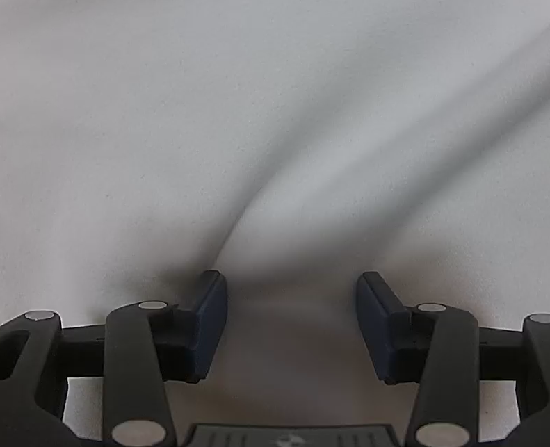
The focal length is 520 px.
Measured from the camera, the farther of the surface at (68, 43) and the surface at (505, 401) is the surface at (68, 43).
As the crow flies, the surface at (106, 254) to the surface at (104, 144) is 34mm.
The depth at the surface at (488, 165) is 147mm.
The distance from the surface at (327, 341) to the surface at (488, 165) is 71mm.
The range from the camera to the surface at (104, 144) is 153mm.
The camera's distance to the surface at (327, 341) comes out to 145mm.
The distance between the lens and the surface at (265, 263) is 147mm.
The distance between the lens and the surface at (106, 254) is 148mm.
